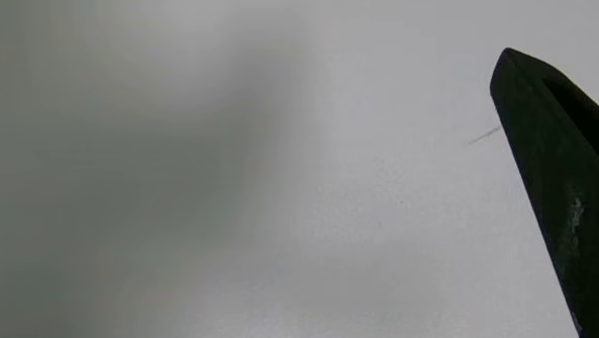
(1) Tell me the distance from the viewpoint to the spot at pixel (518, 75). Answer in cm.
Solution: 11.5 centimeters
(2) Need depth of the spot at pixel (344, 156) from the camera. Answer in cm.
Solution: 24.2 centimeters
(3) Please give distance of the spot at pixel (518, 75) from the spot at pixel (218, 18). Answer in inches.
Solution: 5.7 inches
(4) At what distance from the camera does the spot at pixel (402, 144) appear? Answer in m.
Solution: 0.246 meters
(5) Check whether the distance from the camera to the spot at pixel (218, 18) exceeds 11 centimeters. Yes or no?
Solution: Yes
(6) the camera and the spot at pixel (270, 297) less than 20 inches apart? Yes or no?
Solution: Yes
